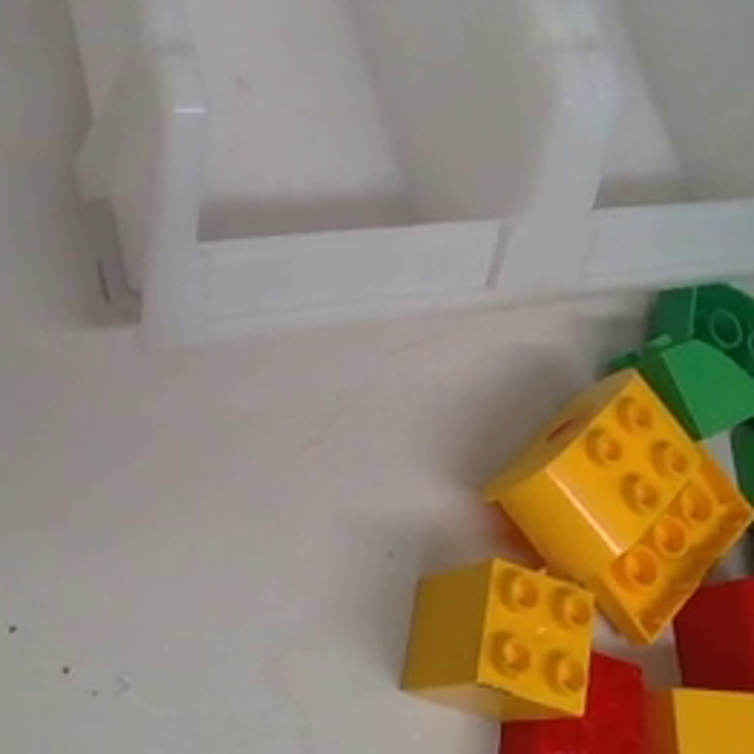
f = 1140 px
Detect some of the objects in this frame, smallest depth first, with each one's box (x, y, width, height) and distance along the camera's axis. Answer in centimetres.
1. yellow toy brick: [403, 561, 190, 158], 27.4 cm
2. yellow toy brick: [486, 371, 216, 210], 30.2 cm
3. yellow toy brick: [590, 458, 164, 187], 33.3 cm

